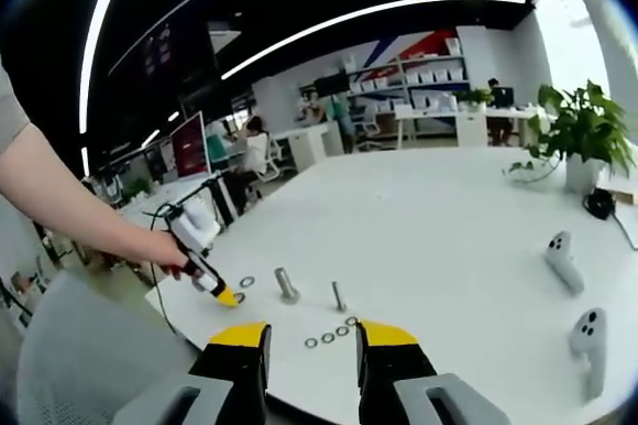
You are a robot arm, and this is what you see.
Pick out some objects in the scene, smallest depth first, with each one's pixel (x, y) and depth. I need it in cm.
1. metal bolt: [289, 295], 39.1 cm
2. green potted plant: [476, 99], 223.3 cm
3. green potted plant: [140, 184], 282.9 cm
4. white office chair: [367, 128], 481.0 cm

